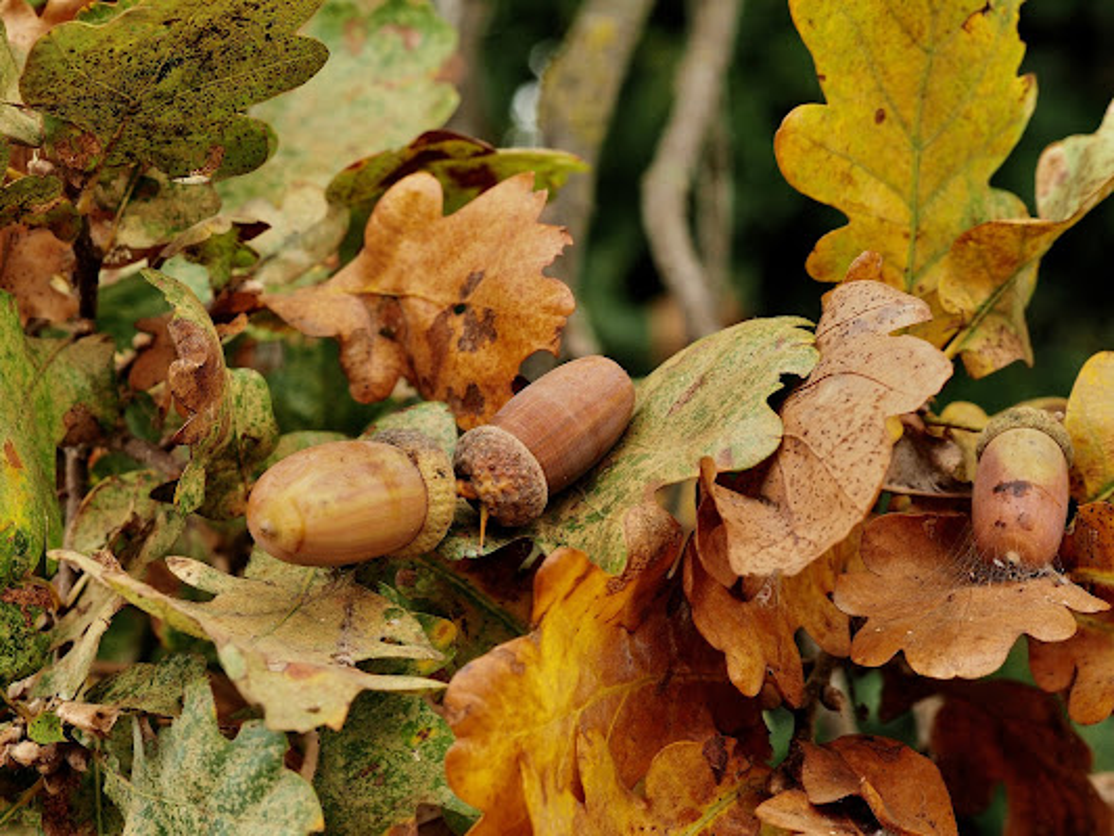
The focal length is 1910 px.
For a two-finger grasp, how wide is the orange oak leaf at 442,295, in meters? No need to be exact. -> 0.04 m
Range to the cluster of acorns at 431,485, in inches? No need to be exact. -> 11 in
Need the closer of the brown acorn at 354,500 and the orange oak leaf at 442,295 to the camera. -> The brown acorn
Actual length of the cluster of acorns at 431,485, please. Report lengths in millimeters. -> 57 mm
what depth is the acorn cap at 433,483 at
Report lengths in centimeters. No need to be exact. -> 28 cm
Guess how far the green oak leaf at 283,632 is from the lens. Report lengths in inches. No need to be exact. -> 10 in
